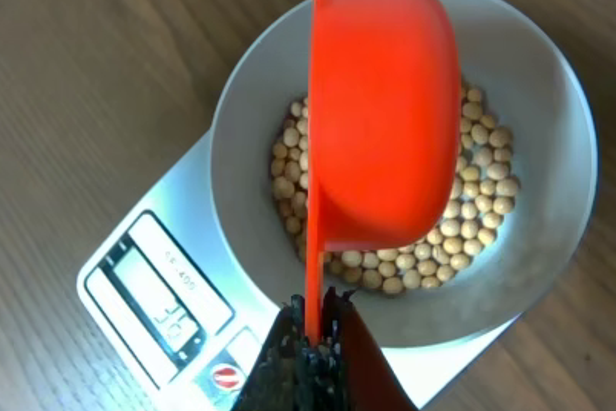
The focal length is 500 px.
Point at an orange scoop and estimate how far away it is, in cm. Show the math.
Position in the image: (385, 88)
Edge pixels: (309, 160), (455, 163)
Span in the image = √((455 − 309)² + (163 − 160)²) = 146 px
Actual span ≈ 3.0 cm
Depth = focal length × actual span / span in the image = 500 × 3.0 / 146 = 10.3 cm
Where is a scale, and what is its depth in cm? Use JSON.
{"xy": [183, 315], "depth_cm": 23.0}
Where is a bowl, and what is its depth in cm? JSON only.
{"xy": [514, 63], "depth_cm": 16.4}
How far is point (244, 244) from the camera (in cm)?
16.7
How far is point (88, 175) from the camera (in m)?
0.28
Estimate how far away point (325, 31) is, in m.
0.10
